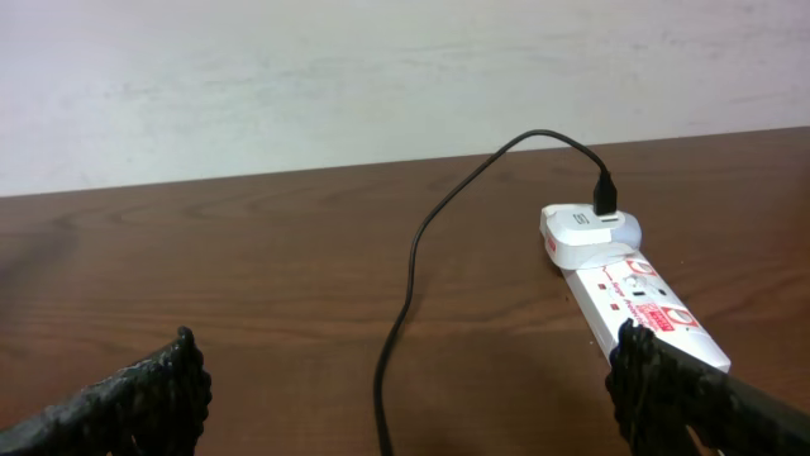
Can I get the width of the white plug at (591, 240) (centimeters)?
5.1
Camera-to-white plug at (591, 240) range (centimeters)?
31.7
